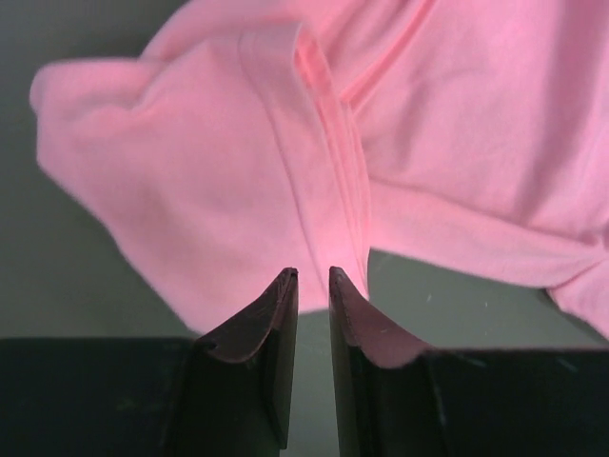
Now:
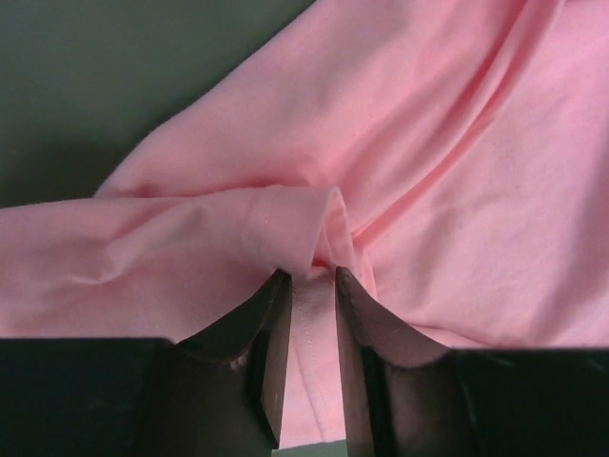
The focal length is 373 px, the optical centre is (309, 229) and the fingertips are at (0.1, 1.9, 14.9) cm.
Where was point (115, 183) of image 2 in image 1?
[149, 52]
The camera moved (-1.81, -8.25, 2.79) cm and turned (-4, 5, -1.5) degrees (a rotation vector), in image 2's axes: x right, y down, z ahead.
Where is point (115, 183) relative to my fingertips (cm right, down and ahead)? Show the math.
In image 1: (149, 52)
Lens distortion: small
Corrected for the turn = (149, 52) rotated by (4, -5, 1.5) degrees = (107, 5)
Shift in y = 5 - 183 = -178 px
Pixels from centre = 5 - 229 = -224 px
Depth = (focal length * move down - pixels from centre * move ahead) / shift = (373 * (-8.25) - (-224) * 2.79) / (-178) = (-3077.25 - (-624.96)) / (-178) = -2452.29 / (-178) = 13.8 cm
Right of the camera = (x - centre x) * depth / focal length = (115 - 309) * 13.8 / 373 = -7.2 cm
Down from the camera = (y - centre y) * depth / focal length = (183 - 229) * 13.8 / 373 = -1.7 cm
Offset = (right, down, depth) - fingertips = (-7.2, -1.7, 13.8) - (0.1, 1.9, 14.9) = (-7.3, -3.6, -1.1) cm
If I closed now, would that point be between the fingertips? no
